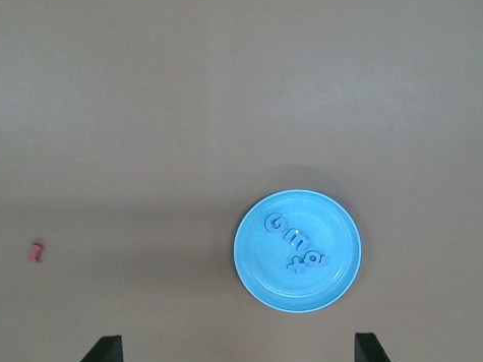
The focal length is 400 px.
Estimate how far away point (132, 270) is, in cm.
65.1
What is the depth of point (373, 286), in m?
0.639
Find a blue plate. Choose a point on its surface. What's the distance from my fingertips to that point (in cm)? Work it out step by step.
Where the fingertips would meet: at (238, 341), depth ≈ 16.4 cm
Blue plate: at (297, 249), depth ≈ 63.0 cm
Forward = object depth − fingertip depth = 63.0 − 16.4 = 46.6 cm
Right of the fingertips ≈ 6.3 cm
Down from the fingertips ≈ 2.3 cm
Total distance = √(forward² + right² + down²) = √(46.6² + 6.3² + 2.3²) = 47.1 cm
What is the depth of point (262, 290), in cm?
63.2
